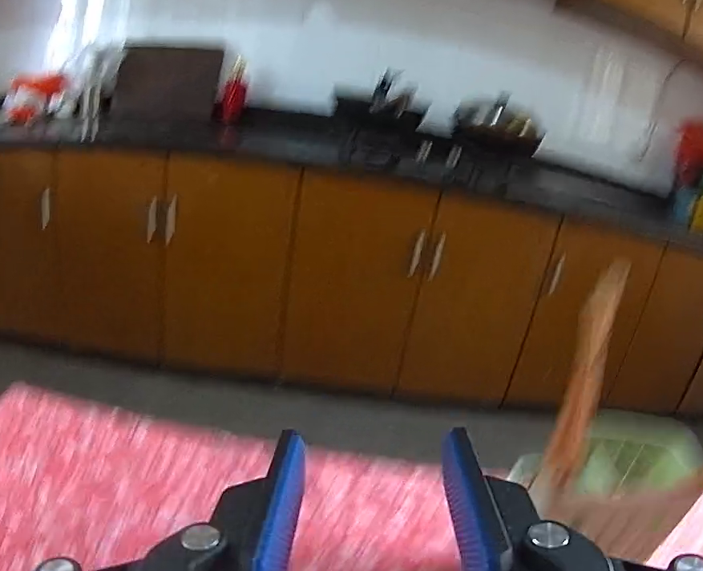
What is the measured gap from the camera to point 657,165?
182.9 centimetres

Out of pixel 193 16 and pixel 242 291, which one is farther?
pixel 193 16

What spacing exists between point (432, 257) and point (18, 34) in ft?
6.546

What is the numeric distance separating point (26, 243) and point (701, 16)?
8.042ft

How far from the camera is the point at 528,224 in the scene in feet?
4.431

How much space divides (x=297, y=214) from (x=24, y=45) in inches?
61.70

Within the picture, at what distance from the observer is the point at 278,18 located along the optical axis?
163.7cm

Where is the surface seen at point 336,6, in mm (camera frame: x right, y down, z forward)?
(-67, -1040, 1622)

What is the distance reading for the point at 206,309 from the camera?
56.63 inches

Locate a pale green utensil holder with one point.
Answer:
(634, 483)

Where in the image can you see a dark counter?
(297, 142)

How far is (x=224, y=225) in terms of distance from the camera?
1340 millimetres

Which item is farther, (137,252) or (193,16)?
(193,16)

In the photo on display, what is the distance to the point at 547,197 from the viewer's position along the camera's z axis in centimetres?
138.8

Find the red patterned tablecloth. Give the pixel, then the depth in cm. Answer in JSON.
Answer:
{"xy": [57, 508], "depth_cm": 30.7}

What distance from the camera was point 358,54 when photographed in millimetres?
1690

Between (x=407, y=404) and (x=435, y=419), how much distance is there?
10.8 cm

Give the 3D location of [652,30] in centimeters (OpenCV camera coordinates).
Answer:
(107.9, -96.4, 138.3)

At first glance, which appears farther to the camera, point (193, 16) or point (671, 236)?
point (193, 16)

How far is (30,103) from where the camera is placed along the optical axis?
5.010 ft
